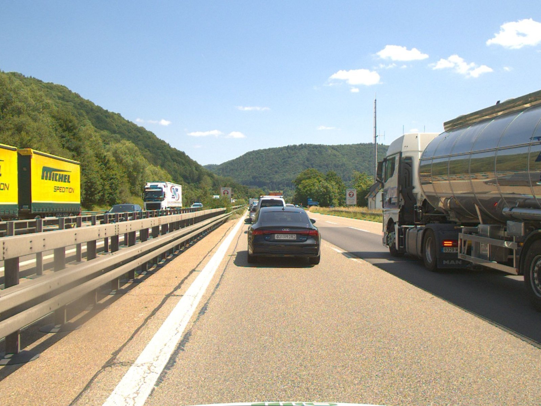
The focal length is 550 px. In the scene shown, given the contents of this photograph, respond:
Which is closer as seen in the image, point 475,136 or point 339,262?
point 475,136

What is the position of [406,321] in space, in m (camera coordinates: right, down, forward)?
(1.82, 1.51, 7.33)

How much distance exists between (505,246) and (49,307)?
789 cm

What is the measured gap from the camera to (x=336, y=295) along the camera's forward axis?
9.27 metres

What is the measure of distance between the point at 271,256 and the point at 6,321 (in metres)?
9.18

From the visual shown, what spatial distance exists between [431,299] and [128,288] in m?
5.28

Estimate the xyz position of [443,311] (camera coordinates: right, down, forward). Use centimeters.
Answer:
(251, 150, 796)

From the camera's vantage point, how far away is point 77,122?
74006 mm

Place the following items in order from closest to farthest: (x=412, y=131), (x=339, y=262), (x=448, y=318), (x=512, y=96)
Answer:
1. (x=448, y=318)
2. (x=512, y=96)
3. (x=339, y=262)
4. (x=412, y=131)

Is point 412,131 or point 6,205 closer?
point 412,131

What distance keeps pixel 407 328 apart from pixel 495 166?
4.67m

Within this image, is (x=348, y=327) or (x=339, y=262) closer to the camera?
(x=348, y=327)

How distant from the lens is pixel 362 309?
802 cm

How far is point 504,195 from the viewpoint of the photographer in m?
9.97

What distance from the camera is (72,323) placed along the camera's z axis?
6.71 metres

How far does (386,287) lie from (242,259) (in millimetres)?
5533

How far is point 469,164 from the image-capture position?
36.7ft

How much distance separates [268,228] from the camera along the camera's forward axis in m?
13.0

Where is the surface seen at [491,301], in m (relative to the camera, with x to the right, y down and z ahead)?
(3.54, 1.51, 8.81)

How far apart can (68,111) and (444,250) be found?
7190 cm

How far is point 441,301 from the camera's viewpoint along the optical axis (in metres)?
8.82

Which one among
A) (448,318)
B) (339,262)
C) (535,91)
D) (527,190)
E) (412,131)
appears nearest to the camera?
(448,318)

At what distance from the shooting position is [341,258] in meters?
15.4
